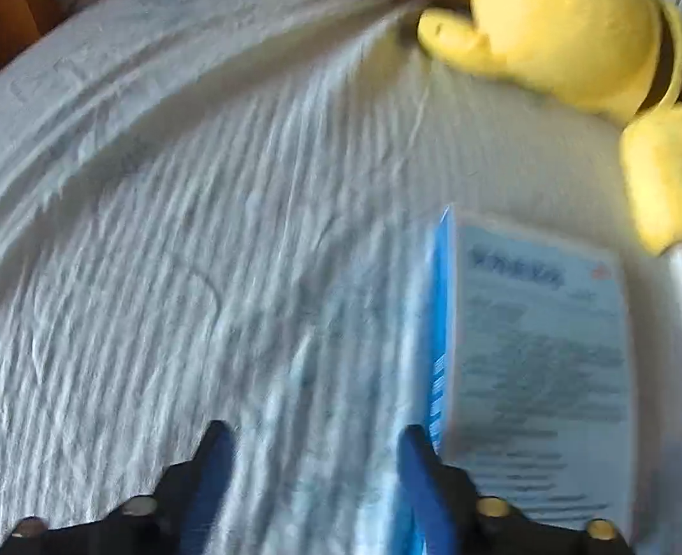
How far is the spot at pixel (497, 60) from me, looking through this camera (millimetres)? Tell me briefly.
The distance from the camera to the spot at pixel (497, 60) is 218 mm.
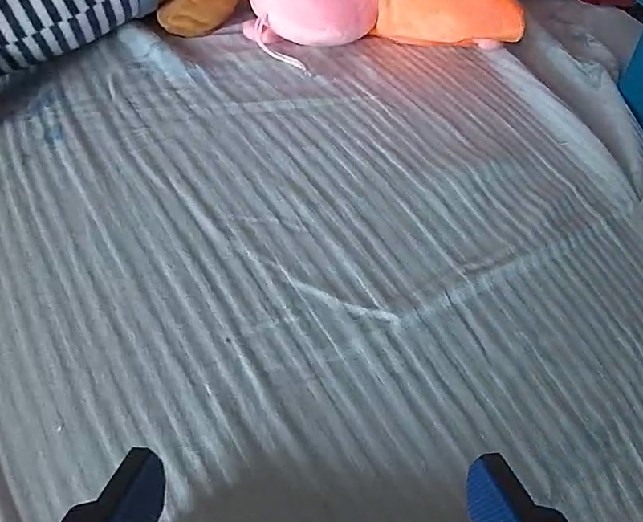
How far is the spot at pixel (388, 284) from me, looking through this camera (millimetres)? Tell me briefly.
The distance from the camera to the spot at pixel (388, 284) is 209 mm.
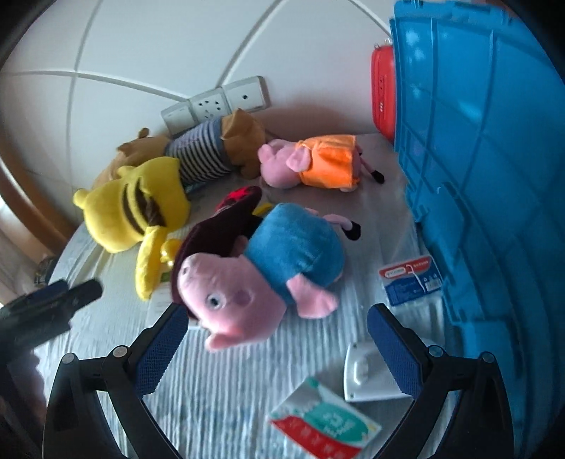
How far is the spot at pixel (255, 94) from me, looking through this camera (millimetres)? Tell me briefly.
The distance from the camera to the spot at pixel (255, 94) is 406 mm.
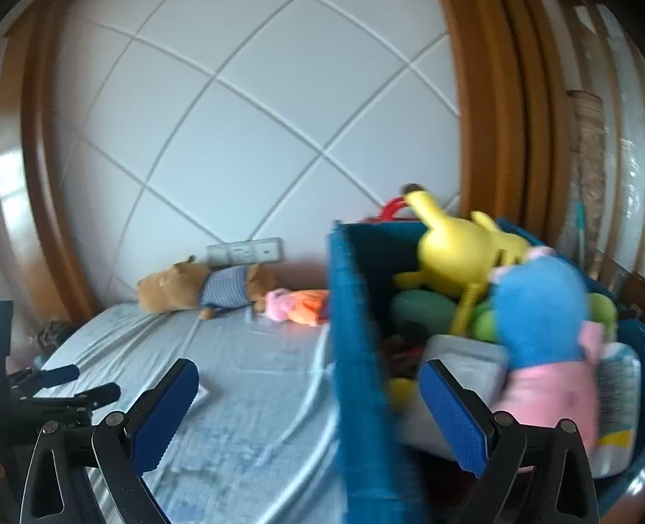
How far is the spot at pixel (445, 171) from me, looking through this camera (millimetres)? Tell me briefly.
The distance from the camera to the spot at pixel (445, 171) is 787 mm.
